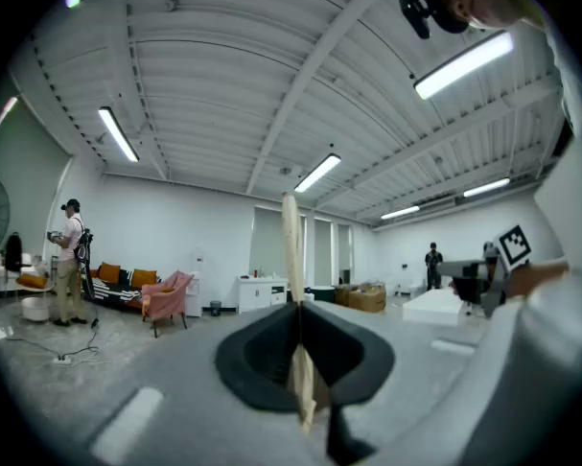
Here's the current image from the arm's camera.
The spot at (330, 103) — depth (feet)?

4.1 feet

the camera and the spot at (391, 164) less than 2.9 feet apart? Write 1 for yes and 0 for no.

0

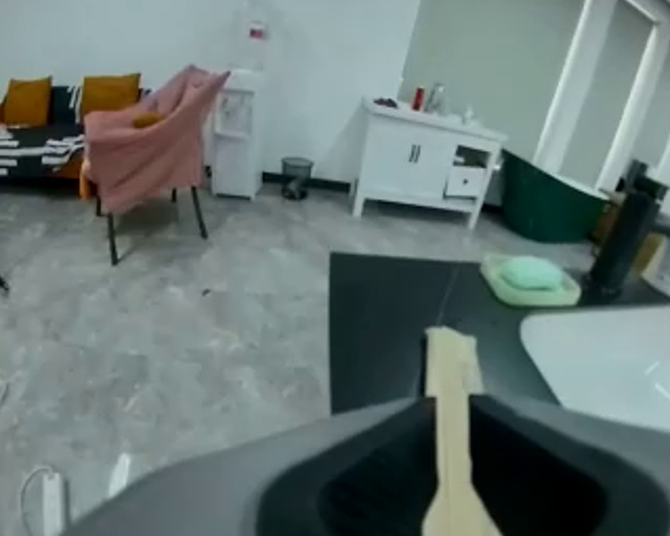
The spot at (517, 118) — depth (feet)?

7.5 feet

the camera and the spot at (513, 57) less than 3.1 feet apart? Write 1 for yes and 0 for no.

0

